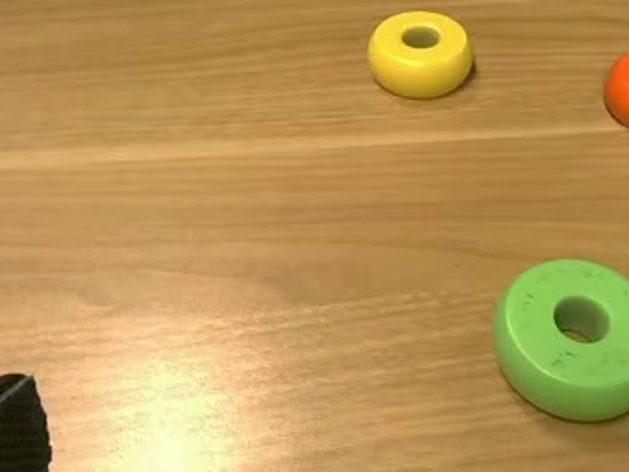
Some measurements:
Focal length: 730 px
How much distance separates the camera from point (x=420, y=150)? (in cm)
30.4 cm
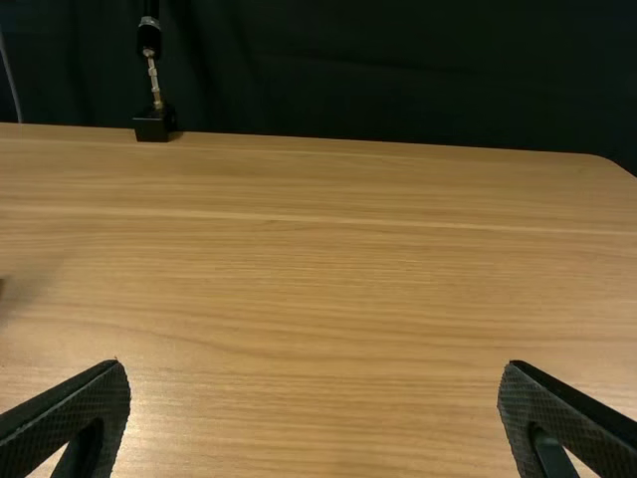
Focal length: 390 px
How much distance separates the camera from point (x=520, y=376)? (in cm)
8.5 cm
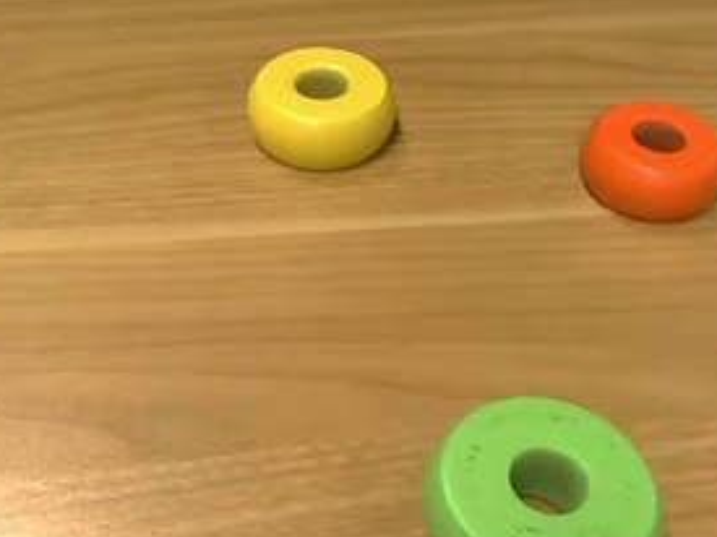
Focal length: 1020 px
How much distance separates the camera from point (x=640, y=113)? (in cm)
33.4 cm
